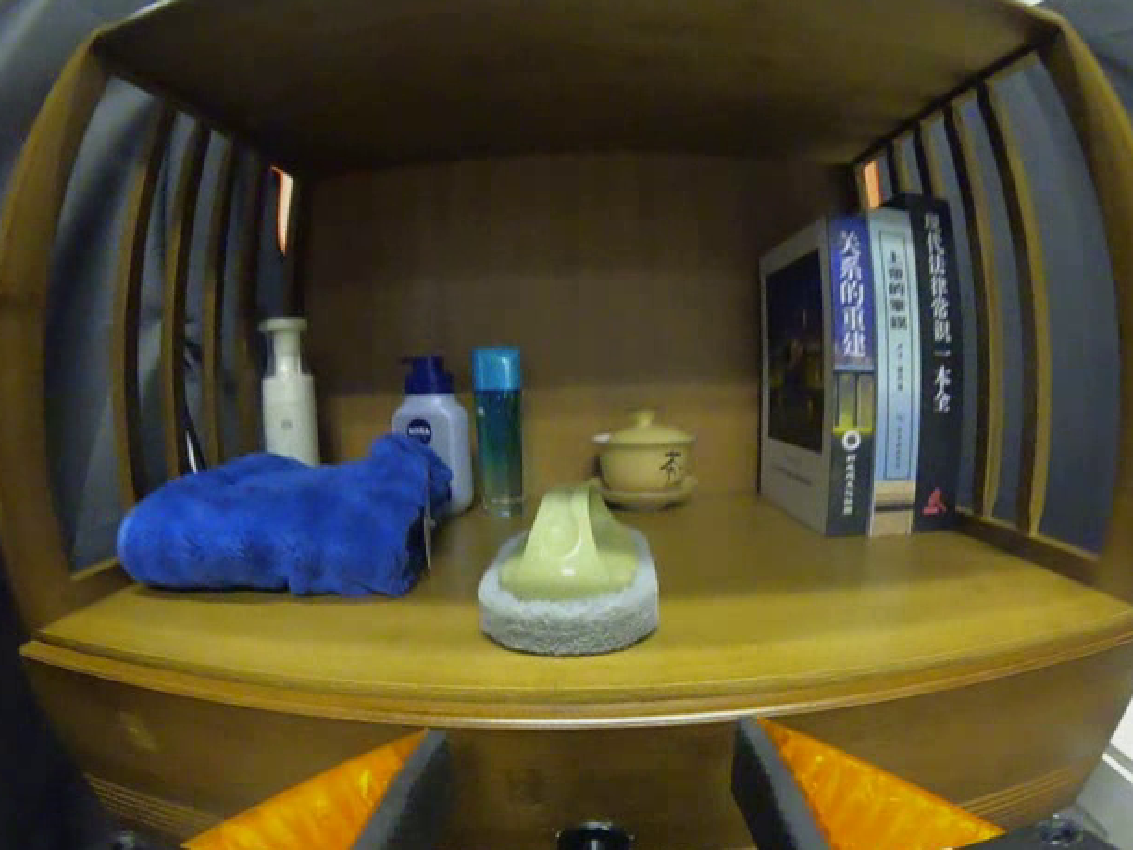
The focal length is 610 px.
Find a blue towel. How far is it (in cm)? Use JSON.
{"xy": [284, 525], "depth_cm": 25.8}
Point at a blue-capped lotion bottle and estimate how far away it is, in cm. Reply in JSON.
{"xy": [435, 419], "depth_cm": 45.1}
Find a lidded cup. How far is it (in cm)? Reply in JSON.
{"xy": [647, 460], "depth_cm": 45.9}
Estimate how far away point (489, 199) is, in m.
0.495
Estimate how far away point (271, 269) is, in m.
0.444
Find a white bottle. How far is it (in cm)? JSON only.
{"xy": [289, 389], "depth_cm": 43.4}
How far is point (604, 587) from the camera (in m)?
0.230
